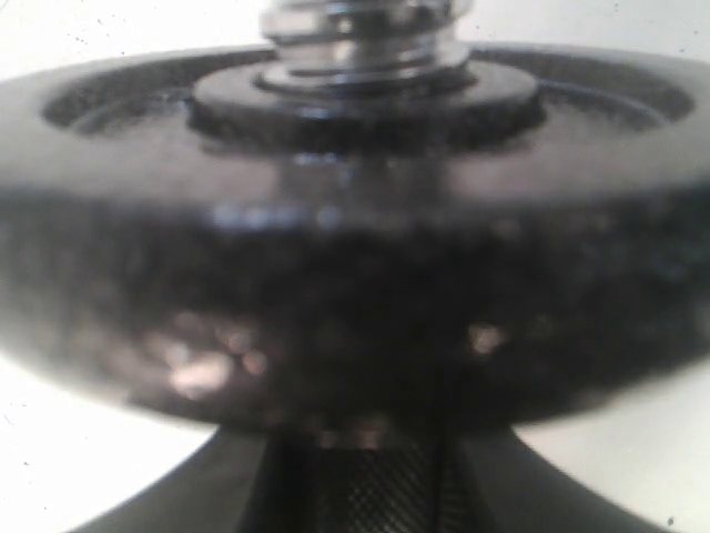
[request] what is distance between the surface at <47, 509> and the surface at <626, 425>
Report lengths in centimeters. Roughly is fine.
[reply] 21 cm
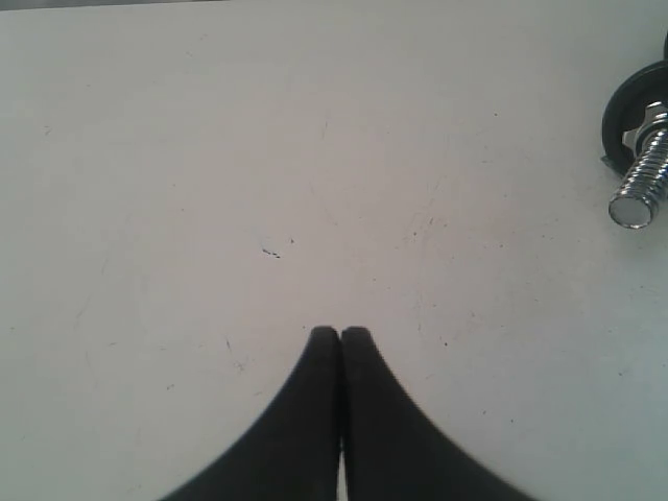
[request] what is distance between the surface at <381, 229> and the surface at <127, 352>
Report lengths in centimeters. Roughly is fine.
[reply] 16 cm
